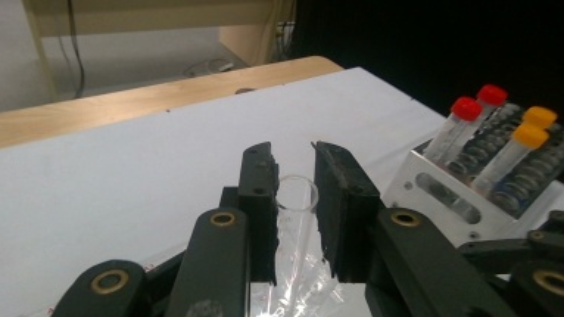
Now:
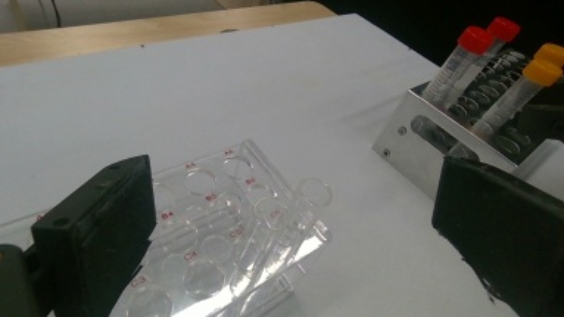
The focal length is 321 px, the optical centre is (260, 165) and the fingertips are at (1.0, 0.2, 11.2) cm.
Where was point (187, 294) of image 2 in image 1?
out of view
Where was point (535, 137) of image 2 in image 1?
[533, 191]
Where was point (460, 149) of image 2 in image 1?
[462, 202]
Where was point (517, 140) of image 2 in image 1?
[516, 195]
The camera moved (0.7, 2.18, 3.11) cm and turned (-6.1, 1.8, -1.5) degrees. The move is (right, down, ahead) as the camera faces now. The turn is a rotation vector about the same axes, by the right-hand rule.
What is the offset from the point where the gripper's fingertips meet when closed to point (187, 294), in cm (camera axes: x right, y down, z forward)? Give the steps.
Match in image 1: out of view, so can't triangulate
Depth ≈ 13.3 cm
Right of the camera = (x - centre x) × depth / focal length = (187 - 260) × 13.3 / 321 = -3.0 cm
Down from the camera = (y - centre y) × depth / focal length = (294 - 165) × 13.3 / 321 = 5.3 cm
From the fingertips = (right, down, depth) - fingertips = (-3.0, 5.3, 13.3) - (1.0, 0.2, 11.2) = (-4.0, 5.1, 2.1) cm
Between the fingers? no
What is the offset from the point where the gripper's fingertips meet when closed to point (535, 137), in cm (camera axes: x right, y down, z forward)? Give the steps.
Match in image 1: (533, 191)
Lens distortion: small
With the camera's turn undone = (533, 191) rotated by (6.1, -1.8, 1.5) degrees = (515, 163)
Disparity in y = 163 - 137 = 26 px
Pixels from centre = 163 - 165 = -2 px
Depth = (focal length × move down - pixels from centre × move ahead) / disparity = (321 × 2.18 - (-2) × 3.11) / 26 = (699.78 - (-6.22)) / 26 = 706 / 26 = 27.2 cm
Right of the camera ≈ 23.6 cm
Down from the camera ≈ -2.3 cm
From the fingertips = (right, down, depth) - fingertips = (23.6, -2.3, 27.2) - (1.0, 0.2, 11.2) = (22.6, -2.5, 16.0) cm
Between the fingers? no
